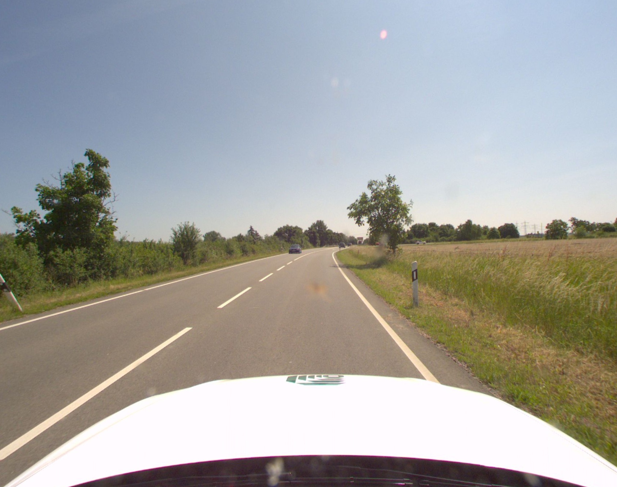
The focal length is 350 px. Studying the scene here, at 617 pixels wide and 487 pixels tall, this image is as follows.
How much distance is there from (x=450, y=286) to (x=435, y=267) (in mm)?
1997

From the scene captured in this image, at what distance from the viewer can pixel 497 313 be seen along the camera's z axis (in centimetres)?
721

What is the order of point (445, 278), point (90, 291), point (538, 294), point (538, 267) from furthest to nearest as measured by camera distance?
point (90, 291), point (445, 278), point (538, 267), point (538, 294)

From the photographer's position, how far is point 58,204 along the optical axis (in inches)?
624

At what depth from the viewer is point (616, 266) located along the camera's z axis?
658 centimetres

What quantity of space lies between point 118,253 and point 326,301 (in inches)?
501

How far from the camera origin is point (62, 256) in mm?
14639

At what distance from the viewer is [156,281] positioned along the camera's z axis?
14.9 metres

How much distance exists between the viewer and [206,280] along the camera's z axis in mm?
15023

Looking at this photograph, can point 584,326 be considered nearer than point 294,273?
Yes

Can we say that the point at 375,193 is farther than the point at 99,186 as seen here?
Yes

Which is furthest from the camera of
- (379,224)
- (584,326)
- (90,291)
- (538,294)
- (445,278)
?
(379,224)

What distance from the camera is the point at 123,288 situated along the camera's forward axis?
12.8 metres

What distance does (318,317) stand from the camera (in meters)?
7.29

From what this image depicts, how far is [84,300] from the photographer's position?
1008 cm

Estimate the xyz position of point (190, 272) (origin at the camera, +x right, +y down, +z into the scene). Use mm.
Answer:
(-6401, 1553, 19125)

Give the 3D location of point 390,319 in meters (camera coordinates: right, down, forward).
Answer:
(1.59, 1.47, 6.87)

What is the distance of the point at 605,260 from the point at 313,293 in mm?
7041

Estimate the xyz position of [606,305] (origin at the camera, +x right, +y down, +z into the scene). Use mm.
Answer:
(4300, 879, 5075)

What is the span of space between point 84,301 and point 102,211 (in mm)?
8733

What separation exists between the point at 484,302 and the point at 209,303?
22.0 ft

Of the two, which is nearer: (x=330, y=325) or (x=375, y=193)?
(x=330, y=325)

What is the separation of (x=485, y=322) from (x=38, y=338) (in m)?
7.97
